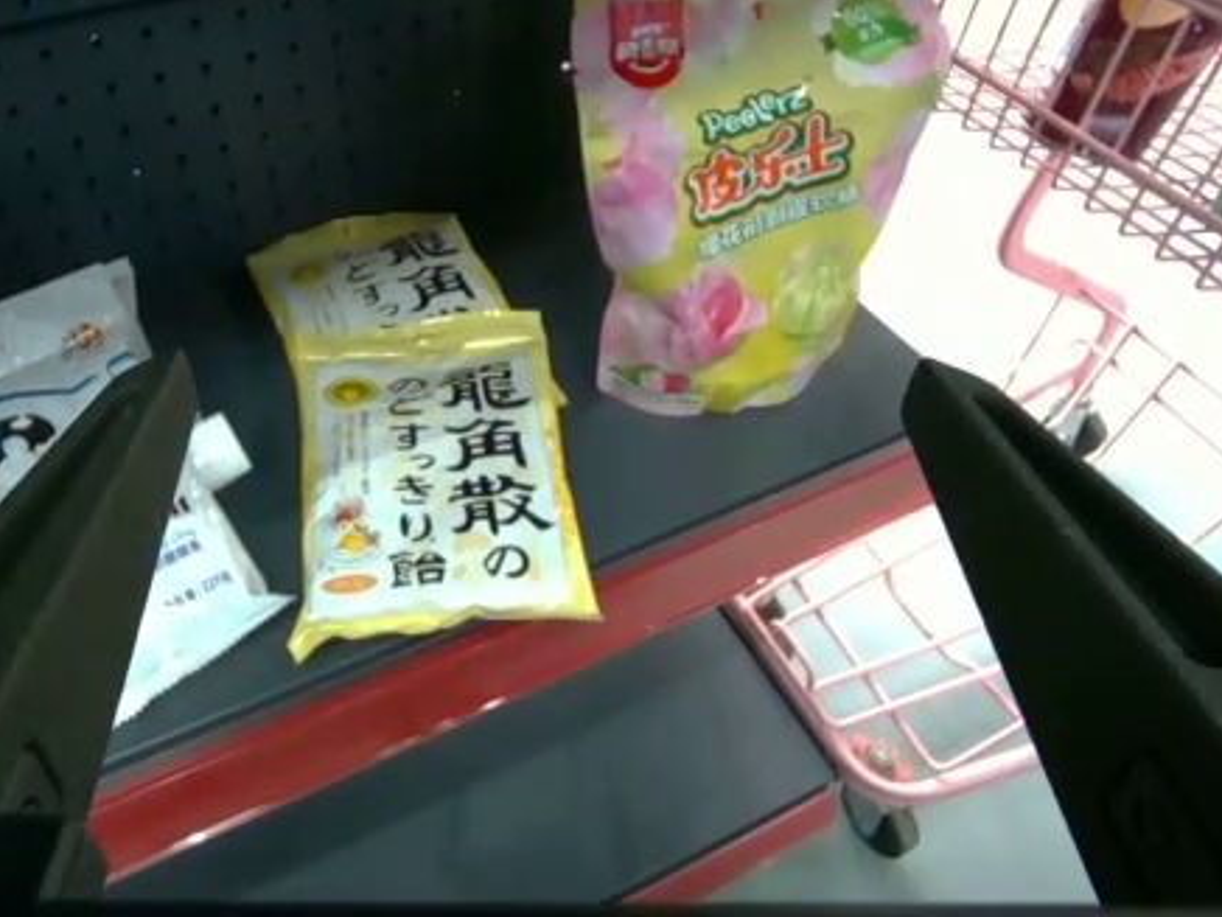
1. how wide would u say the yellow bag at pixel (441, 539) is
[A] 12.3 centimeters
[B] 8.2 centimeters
A
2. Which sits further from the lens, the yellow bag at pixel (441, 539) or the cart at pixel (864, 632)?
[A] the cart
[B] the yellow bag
A
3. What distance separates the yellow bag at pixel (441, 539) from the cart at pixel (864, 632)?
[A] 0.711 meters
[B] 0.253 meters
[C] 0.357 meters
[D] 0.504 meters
A
